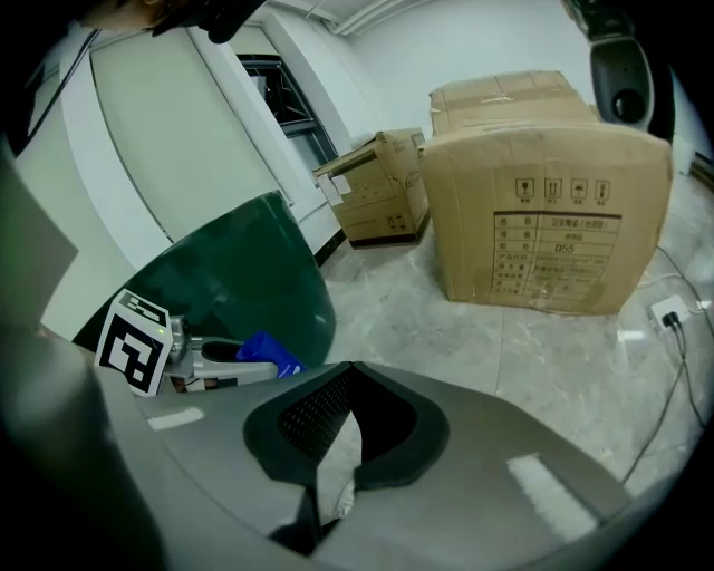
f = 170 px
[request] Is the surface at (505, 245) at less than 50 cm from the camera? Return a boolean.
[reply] true
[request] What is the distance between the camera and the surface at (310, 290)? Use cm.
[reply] 48.0 cm
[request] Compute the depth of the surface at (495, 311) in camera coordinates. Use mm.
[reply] 392 mm
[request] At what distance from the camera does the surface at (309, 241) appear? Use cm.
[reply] 104.1 cm
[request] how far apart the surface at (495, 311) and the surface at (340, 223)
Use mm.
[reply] 861 mm
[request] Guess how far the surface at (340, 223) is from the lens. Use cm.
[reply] 96.2 cm
